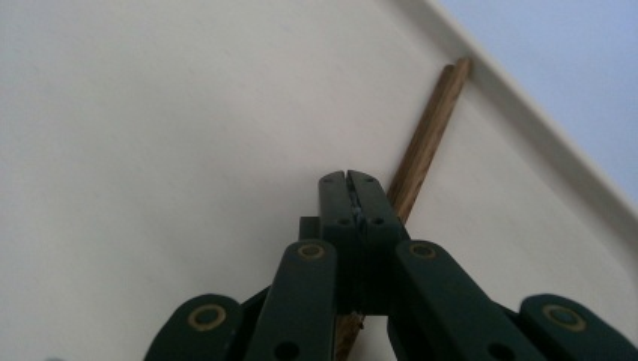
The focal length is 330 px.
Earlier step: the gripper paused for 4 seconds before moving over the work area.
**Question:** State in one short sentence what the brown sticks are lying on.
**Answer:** The brown sticks are lying on a white surface with a raised edge.

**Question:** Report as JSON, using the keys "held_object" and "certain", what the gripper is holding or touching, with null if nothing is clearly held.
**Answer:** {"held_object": null, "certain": false}

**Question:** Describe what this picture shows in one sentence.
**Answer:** A black robot gripper is positioned above brown wooden-looking sticks on a white surface with a raised edge, with a pale blue area beyond it.

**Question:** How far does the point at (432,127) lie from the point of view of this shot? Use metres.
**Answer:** 0.111 m.

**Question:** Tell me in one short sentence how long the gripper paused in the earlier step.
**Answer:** The gripper paused for 4 seconds.

